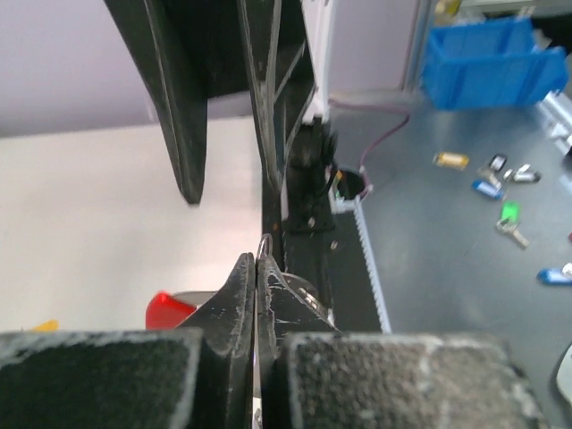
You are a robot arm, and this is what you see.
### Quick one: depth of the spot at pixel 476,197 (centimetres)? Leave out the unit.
63.7

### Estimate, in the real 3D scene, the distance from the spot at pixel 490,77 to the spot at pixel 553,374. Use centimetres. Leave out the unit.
53.7

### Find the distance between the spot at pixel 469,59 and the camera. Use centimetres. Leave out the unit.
71.7

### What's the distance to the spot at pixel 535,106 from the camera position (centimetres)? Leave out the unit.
80.1

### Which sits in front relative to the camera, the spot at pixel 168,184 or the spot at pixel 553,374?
spot at pixel 553,374

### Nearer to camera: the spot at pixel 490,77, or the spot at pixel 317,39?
spot at pixel 317,39

